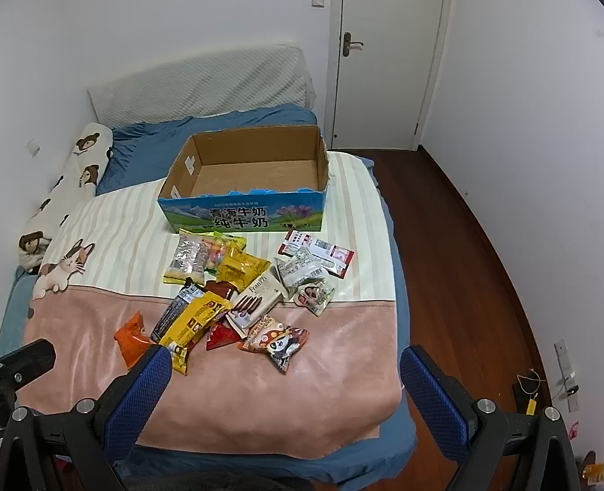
line length the closed door at x=386, y=54 to point x=216, y=315 ... 187.0 cm.
closer to camera (point x=504, y=153 vs point x=220, y=443) ... Point x=220, y=443.
the box at x=243, y=179 camera depth ... 68.3 cm.
estimated depth of the panda-print packet at x=277, y=341 ... 44.5 cm.
